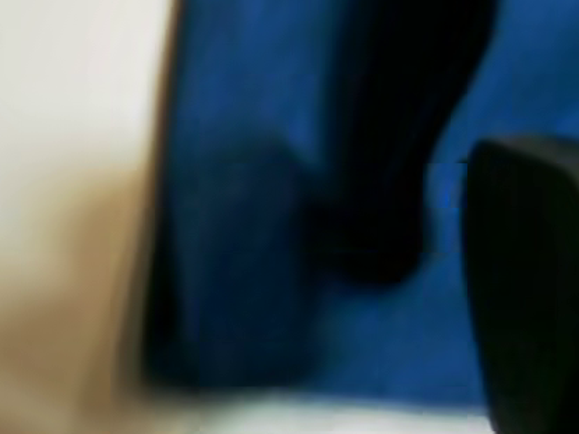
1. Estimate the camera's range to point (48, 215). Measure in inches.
Close to 4.7 inches.
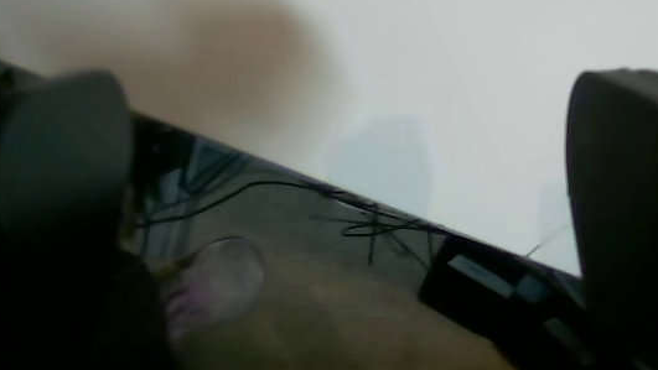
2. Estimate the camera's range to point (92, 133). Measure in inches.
Close to 3.6 inches.
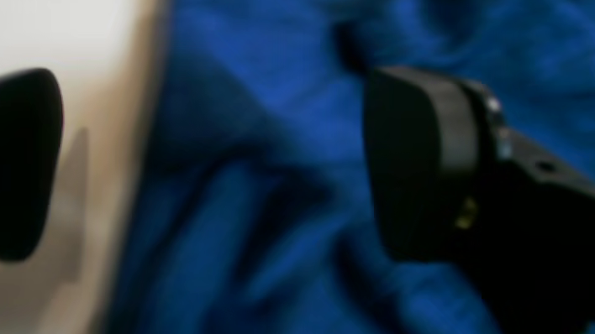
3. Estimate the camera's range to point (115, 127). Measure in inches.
Close to 5.5 inches.
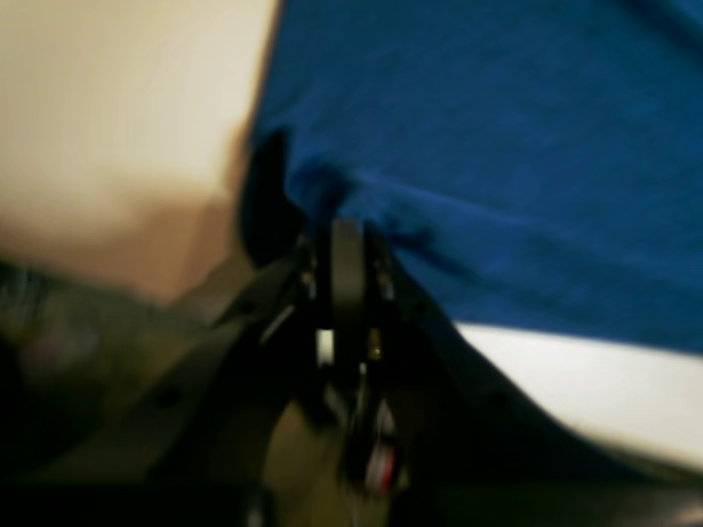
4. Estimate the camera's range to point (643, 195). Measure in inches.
Close to 6.3 inches.
